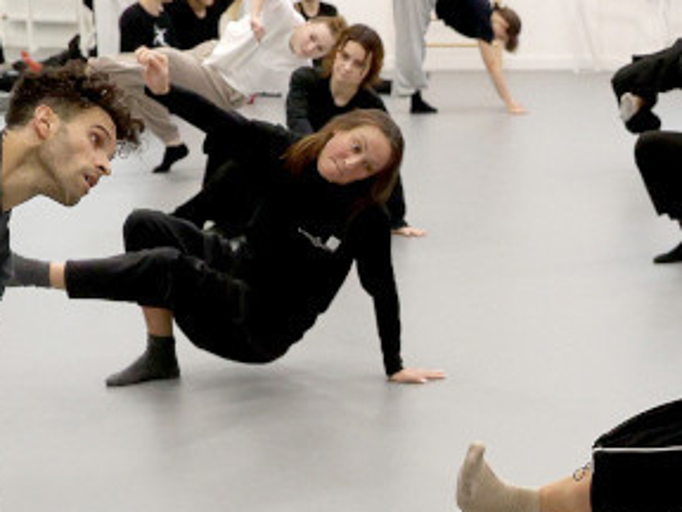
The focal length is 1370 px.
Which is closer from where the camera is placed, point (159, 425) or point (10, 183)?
point (10, 183)

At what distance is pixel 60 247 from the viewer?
5319 millimetres

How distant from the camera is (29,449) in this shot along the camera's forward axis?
3353 millimetres

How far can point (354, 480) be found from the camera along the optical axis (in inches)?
124

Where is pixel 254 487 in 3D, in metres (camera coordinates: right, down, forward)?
(-0.20, 0.53, 3.12)

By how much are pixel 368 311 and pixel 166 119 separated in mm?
1877

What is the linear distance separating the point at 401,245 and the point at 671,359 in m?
1.57

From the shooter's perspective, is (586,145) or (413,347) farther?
(586,145)

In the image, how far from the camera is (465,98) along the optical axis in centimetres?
931

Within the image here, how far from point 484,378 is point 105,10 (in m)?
6.09

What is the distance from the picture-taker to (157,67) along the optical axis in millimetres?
3350

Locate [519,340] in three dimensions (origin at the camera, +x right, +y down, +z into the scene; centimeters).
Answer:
(53, 25, 414)

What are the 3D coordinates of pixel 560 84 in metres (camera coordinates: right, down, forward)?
(1.55, -1.22, 9.89)

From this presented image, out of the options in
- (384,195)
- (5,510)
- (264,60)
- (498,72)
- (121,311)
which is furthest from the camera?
(498,72)

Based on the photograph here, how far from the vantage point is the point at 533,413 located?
3.54m

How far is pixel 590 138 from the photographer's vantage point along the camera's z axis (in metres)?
7.63

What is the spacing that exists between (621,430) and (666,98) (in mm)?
7071

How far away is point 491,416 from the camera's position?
11.6 ft

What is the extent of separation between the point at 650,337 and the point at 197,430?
1484 mm

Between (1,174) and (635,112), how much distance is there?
3248mm

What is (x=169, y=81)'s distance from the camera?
3.46m

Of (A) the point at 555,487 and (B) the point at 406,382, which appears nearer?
(A) the point at 555,487

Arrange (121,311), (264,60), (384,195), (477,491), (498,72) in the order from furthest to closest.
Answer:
(498,72) > (264,60) > (121,311) > (384,195) > (477,491)
